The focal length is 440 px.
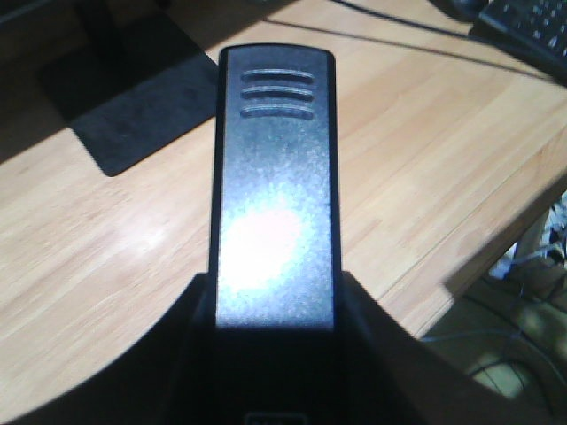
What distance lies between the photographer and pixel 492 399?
0.06 meters

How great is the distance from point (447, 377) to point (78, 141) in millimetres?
485

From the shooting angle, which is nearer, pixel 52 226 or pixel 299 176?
pixel 299 176

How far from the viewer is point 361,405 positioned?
2.41 inches

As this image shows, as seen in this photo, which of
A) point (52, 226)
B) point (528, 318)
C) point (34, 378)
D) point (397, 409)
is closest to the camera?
point (397, 409)

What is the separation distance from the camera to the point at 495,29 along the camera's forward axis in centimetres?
54.1

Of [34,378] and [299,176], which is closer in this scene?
[299,176]

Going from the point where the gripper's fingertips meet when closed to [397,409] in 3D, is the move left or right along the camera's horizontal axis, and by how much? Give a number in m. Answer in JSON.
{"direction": "right", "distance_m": 0.017}

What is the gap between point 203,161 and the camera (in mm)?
458

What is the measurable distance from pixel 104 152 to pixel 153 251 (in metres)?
0.13

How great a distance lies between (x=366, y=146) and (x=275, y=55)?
0.36 m

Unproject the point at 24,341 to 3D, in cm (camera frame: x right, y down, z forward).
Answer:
(-21.1, 12.4, 37.6)

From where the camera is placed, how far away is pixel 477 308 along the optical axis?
1094 mm

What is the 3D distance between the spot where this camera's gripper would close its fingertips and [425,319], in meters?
0.29

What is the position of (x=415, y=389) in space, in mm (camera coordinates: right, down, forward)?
(22, 29, 66)

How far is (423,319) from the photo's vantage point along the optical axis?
0.37m

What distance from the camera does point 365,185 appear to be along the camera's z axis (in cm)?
43.9

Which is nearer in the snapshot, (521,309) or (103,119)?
(103,119)

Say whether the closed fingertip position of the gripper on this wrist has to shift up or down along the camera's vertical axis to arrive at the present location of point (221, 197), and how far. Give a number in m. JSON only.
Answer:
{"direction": "up", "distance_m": 0.030}

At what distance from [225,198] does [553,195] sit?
43.9 cm

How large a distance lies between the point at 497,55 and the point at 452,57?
0.178 feet

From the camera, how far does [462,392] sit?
0.06 metres

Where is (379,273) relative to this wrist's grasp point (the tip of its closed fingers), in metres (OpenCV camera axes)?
(0.096, 0.040, 0.271)

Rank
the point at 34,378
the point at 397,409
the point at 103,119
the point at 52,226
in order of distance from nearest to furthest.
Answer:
1. the point at 397,409
2. the point at 34,378
3. the point at 52,226
4. the point at 103,119

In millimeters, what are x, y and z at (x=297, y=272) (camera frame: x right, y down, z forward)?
(6, 17, 99)

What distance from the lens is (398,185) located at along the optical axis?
1.448 feet

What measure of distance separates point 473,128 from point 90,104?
0.43 metres
